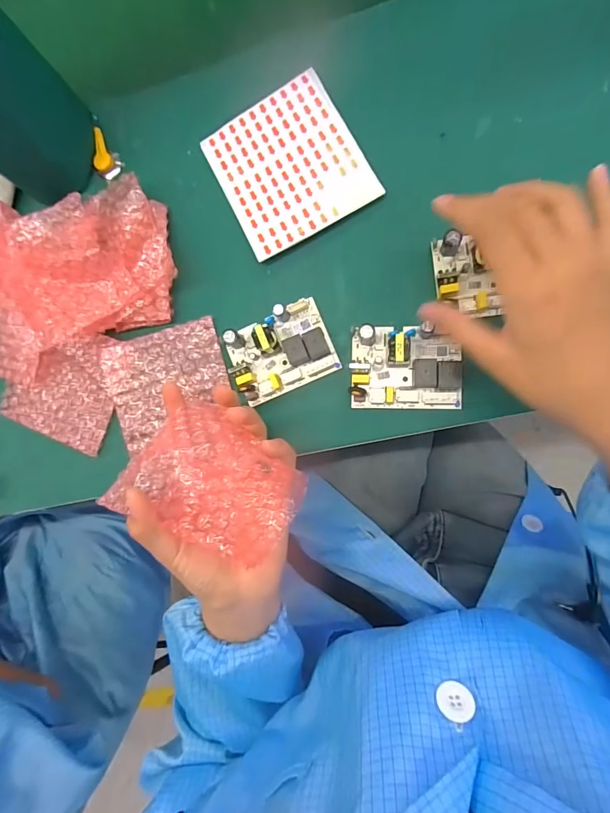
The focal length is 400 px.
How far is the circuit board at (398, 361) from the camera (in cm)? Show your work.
Edges: (348, 366), (462, 366)
True size ≈ 8.3 cm
Size in pixels = 462 - 348 = 114 px
Depth = focal length × true size / size in pixels = 400 × 8.3 / 114 = 29.1 cm
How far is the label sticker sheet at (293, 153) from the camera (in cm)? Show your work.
Edges: (249, 107), (321, 231)
True size ≈ 11.6 cm
Size in pixels = √((321 - 249)² + (231 - 107)²) = 143 px
Depth = focal length × true size / size in pixels = 400 × 11.6 / 143 = 32.4 cm
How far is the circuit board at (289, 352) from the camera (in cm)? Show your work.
Edges: (229, 374), (328, 331)
True size ≈ 8.3 cm
Size in pixels = √((328 - 229)² + (374 - 331)²) = 108 px
Depth = focal length × true size / size in pixels = 400 × 8.3 / 108 = 30.7 cm
